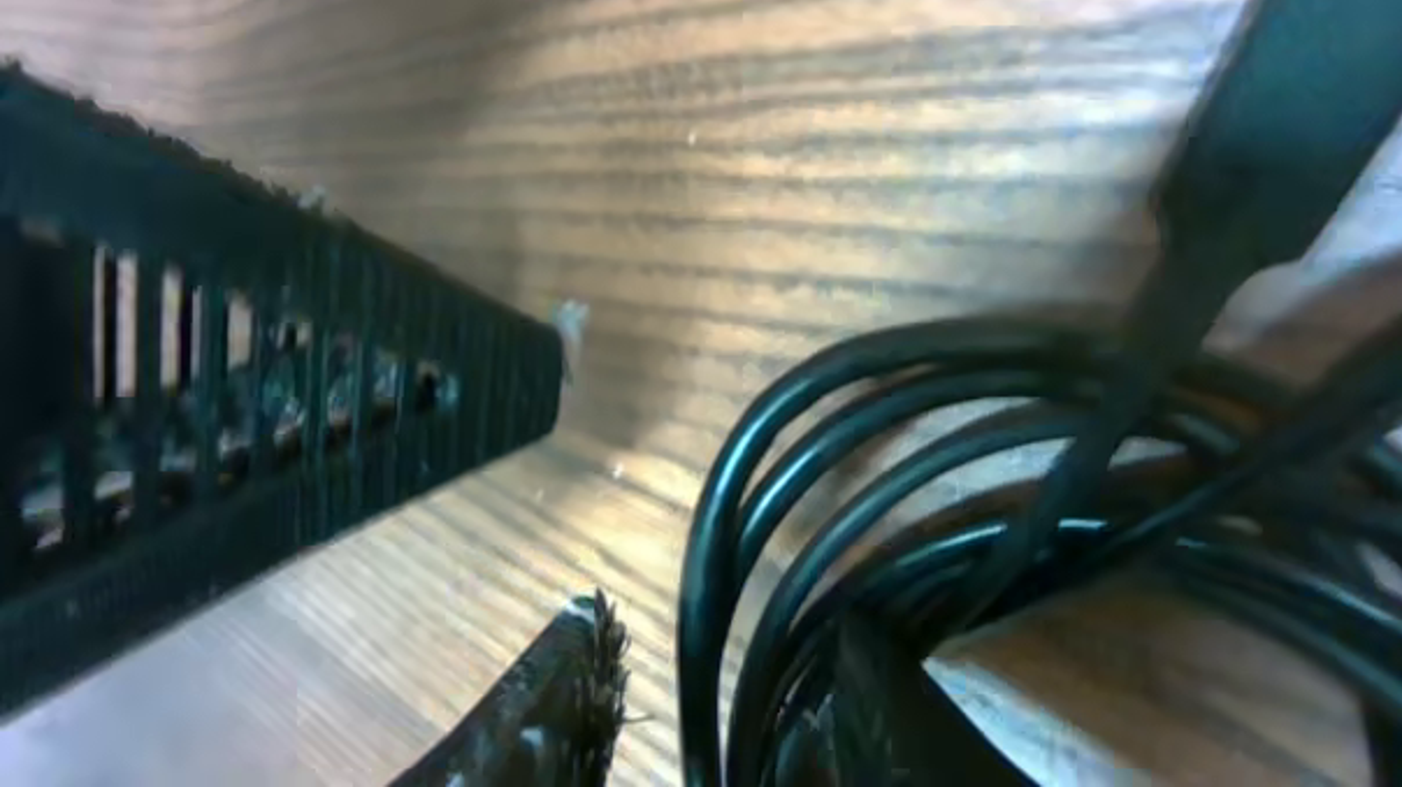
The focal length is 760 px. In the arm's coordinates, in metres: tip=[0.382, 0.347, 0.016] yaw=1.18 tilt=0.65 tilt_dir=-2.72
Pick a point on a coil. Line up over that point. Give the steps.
Coil: pixel (976, 509)
Going straight down, the gripper lands at: (789, 606)
Gap right in the picture: about 0.025 m
Gap up in the picture: about 0.016 m
Picture right, in the arm's axes = (cos(yaw), sin(yaw)) = (cos(1.18), sin(1.18)) = (0.381, 0.925)
Picture up, in the arm's axes = (-sin(yaw), cos(yaw)) = (-0.925, 0.381)
Move = gap right * picture right + gap up * picture up = 0.025 * (0.381, 0.925) + 0.016 * (-0.925, 0.381) = (-0.005, 0.029) m
Target = tip + move = (0.382, 0.347) + (-0.005, 0.029) = (0.377, 0.376) m
Distance to move = sqrt((-0.005)^2 + 0.029^2) = 0.029 m
Lined up before the move (within 0.02 m)? 0.029 >= 0.02, so no
